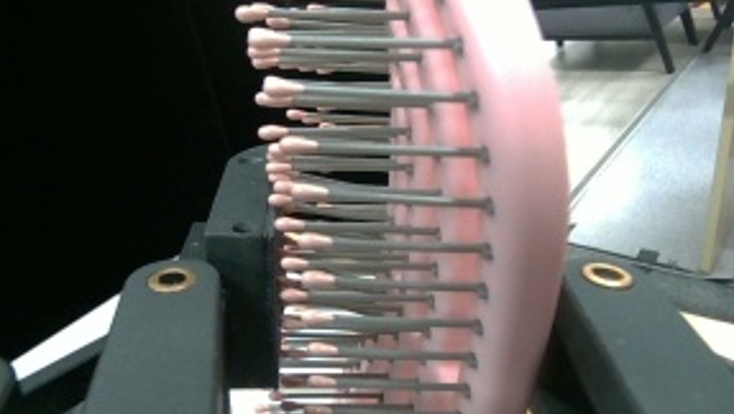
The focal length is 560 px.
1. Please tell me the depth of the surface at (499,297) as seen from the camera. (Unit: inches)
It's about 2.8 in away.
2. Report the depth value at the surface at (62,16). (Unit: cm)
The depth is 104.8 cm.
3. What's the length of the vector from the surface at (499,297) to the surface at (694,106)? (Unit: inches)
Roughly 115.2 in.
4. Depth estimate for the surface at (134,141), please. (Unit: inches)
Roughly 48.5 in.
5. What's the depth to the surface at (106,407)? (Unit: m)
About 0.053 m from the camera.
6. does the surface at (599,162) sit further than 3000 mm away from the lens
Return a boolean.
False
